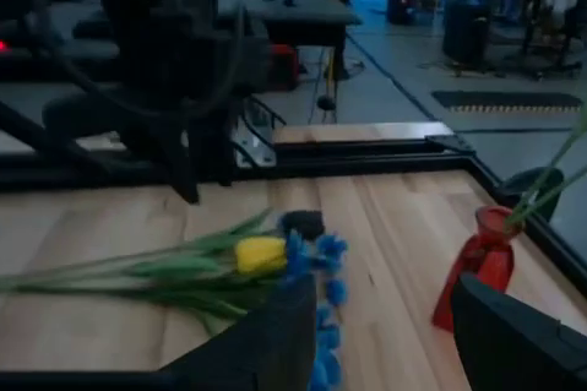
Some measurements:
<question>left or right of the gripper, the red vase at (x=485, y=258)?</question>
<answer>right</answer>
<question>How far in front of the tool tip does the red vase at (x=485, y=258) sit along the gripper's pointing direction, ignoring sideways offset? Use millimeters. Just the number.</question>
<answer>181</answer>
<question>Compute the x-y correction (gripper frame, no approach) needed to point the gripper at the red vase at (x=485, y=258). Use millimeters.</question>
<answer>94 right, 77 down</answer>
